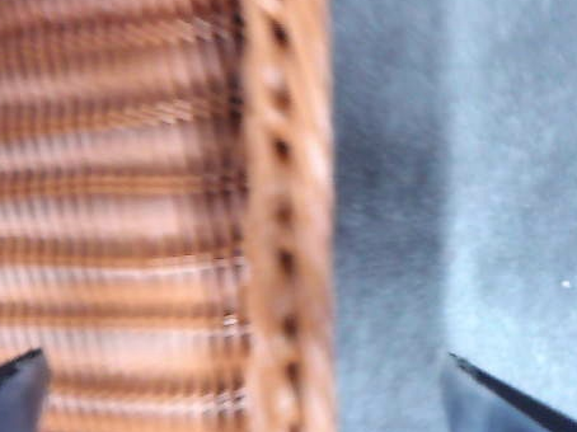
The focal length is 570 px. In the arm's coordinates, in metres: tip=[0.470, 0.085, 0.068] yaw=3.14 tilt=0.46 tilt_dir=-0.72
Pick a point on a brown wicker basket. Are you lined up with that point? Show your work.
Brown wicker basket: at (87, 144)
Spot straight below the gripper: (268, 353)
Error right in the picture ~ -0.068 m
Error up in the picture ~ 0.057 m
Picture right, in the arm's axes = (cos(yaw), sin(yaw)) = (cos(3.14), sin(3.14)) = (-1.000, 0.002)
Picture up, in the arm's axes = (-sin(yaw), cos(yaw)) = (-0.002, -1.000)
Move = error right * picture right + error up * picture up = -0.068 * (-1.000, 0.002) + 0.057 * (-0.002, -1.000) = (0.068, -0.057) m
New position = tip + move = (0.470, 0.085) + (0.068, -0.057) = (0.538, 0.028) m
Distance to move = sqrt(0.068**2 + (-0.057)**2) = 0.089 m
Lined up (within 0.02 m)? 0.089 >= 0.02, so no
